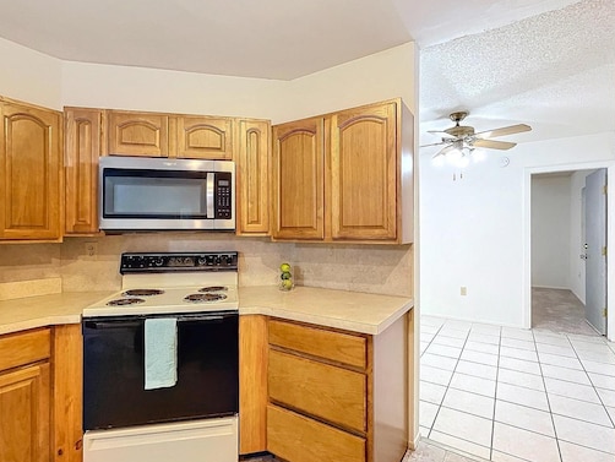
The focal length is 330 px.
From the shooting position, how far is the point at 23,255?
6.95ft

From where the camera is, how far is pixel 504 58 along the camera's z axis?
2.25 meters

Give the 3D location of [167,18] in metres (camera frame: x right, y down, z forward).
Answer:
(-0.78, -1.17, 1.79)

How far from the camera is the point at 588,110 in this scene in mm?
3139

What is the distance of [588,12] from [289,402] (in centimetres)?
265

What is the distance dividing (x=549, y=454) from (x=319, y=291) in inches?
65.0

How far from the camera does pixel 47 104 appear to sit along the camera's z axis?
214 cm

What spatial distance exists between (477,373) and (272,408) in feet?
7.16

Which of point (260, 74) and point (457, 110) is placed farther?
point (457, 110)

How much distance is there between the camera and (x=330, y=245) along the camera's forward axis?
2.36 meters

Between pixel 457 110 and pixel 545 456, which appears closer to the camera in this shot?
pixel 545 456

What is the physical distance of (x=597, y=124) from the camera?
3.54 m

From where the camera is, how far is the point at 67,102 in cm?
221

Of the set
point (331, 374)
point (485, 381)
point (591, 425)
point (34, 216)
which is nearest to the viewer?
point (331, 374)

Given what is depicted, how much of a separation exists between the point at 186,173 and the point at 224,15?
931mm

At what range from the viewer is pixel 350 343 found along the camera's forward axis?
1541mm

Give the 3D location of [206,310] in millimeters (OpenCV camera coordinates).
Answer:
(-548, 430, 1784)

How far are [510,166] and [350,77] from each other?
10.5 feet

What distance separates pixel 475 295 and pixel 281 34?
13.9ft

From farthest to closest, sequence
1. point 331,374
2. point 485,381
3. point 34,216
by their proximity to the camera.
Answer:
1. point 485,381
2. point 34,216
3. point 331,374

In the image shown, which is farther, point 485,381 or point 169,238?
point 485,381

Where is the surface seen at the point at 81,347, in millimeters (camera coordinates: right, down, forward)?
(-1172, 602, 1704)

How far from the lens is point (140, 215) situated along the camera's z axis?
205 centimetres
